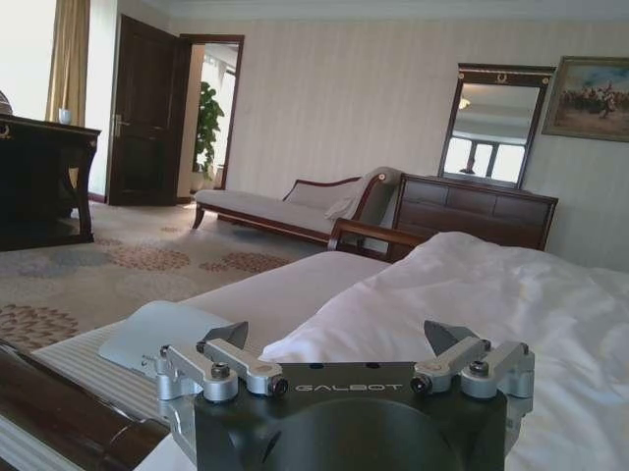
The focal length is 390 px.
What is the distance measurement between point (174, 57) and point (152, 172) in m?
1.320

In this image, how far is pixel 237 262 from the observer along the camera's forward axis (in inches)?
111.90

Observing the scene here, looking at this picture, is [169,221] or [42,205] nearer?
[42,205]

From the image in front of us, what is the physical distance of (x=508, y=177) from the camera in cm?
325.7

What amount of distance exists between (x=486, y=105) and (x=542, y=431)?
135.19 inches

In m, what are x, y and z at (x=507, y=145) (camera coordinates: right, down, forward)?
(1.602, -0.800, 3.236)

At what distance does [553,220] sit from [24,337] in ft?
11.627

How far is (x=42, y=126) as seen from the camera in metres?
2.267

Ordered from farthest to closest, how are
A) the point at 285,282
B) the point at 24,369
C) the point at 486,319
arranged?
1. the point at 285,282
2. the point at 486,319
3. the point at 24,369

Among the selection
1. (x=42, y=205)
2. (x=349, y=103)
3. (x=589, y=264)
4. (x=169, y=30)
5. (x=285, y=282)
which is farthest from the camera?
(x=169, y=30)

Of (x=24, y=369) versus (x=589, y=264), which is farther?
(x=589, y=264)

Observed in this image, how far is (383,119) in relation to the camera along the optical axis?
3.639 metres

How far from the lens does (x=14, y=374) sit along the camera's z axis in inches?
13.99

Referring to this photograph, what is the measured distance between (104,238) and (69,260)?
57.2cm

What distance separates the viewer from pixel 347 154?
12.517ft

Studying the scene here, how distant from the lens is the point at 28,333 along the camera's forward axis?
4.871ft

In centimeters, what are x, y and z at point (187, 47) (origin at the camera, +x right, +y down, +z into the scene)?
(-147.8, -221.3, 439.8)

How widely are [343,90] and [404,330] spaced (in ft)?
12.019

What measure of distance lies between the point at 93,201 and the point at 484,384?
15.382 feet

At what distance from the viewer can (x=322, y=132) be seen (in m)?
3.894

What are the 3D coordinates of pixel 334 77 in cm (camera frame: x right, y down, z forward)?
(17.6, -160.8, 378.6)

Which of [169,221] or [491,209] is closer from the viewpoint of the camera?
[491,209]

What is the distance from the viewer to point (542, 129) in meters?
3.127
